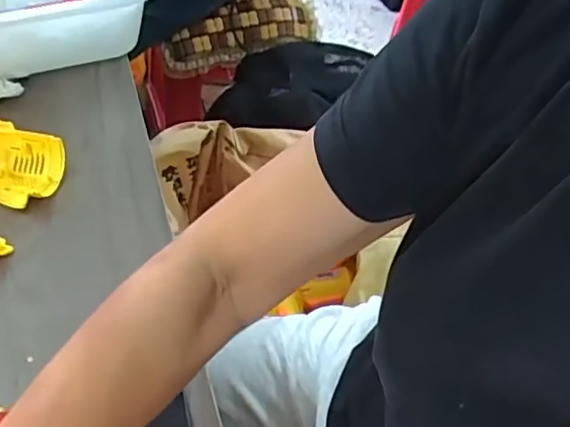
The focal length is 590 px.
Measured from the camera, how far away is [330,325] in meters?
0.569

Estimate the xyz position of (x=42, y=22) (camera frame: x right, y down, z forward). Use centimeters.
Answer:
(-23.0, -18.2, 56.3)

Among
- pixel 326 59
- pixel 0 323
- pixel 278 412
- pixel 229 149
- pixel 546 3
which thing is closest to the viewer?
pixel 546 3

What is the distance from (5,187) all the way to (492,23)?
43.3 centimetres

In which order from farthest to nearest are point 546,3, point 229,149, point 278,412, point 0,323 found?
point 229,149 → point 278,412 → point 0,323 → point 546,3

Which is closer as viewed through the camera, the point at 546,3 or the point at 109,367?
the point at 546,3

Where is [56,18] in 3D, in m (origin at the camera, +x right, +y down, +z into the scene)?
(-0.218, -0.187, 0.566)

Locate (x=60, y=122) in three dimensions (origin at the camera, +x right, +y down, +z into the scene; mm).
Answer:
(-219, -89, 579)

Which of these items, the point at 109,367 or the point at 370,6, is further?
the point at 370,6

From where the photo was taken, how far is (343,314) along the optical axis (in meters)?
0.571

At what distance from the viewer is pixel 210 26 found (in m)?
1.153

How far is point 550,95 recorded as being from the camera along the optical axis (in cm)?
22.3

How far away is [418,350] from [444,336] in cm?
2.5

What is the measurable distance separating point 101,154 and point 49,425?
1.134 ft

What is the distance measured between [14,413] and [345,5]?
196.1 cm

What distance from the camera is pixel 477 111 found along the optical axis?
0.802 feet

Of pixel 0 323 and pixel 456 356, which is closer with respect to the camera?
pixel 456 356

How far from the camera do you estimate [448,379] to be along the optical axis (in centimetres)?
26.9

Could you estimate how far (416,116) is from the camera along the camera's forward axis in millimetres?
265

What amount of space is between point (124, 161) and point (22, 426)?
0.344 m

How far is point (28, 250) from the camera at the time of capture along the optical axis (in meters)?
0.489

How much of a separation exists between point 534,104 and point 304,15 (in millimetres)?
1073

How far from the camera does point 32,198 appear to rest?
0.512 m
